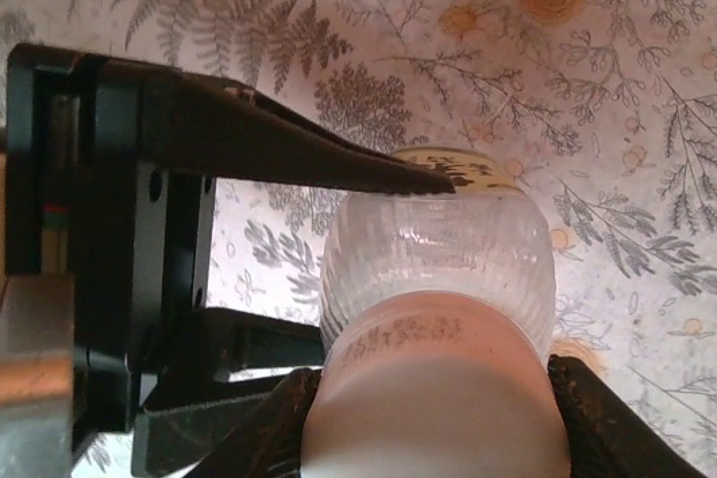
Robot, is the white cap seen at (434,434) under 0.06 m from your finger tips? yep
